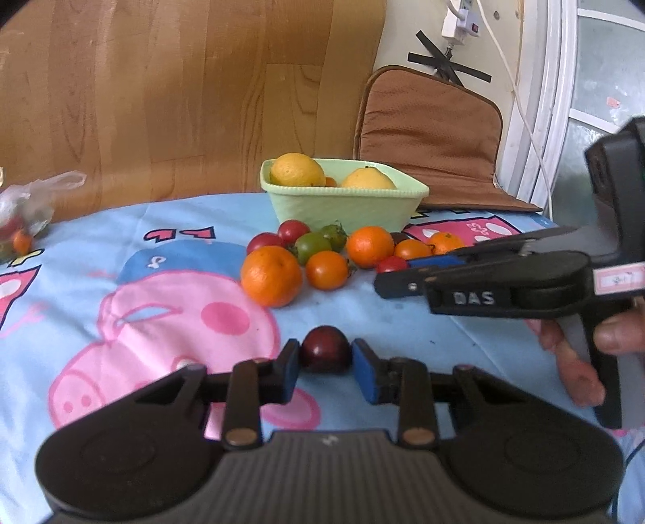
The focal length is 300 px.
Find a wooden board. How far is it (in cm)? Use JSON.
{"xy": [160, 99], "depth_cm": 32.3}
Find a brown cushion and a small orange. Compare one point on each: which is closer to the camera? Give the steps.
Brown cushion: pixel (424, 126), depth ≈ 48.7 cm
Small orange: pixel (269, 273), depth ≈ 18.5 cm
Depths: 18.5 < 48.7
Closer: small orange
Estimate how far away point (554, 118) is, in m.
0.456
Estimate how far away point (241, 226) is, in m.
0.305
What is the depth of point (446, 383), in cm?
9.6
